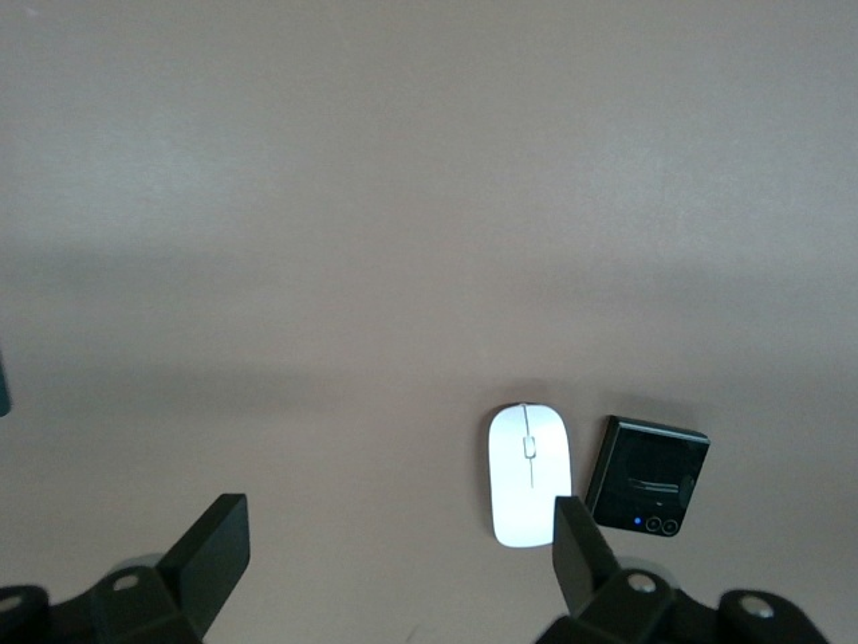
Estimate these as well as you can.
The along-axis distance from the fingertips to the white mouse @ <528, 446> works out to 19.6 cm.
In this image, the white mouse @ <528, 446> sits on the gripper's right.
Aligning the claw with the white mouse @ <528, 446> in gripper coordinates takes 7.7 cm to the right and 3.7 cm down.
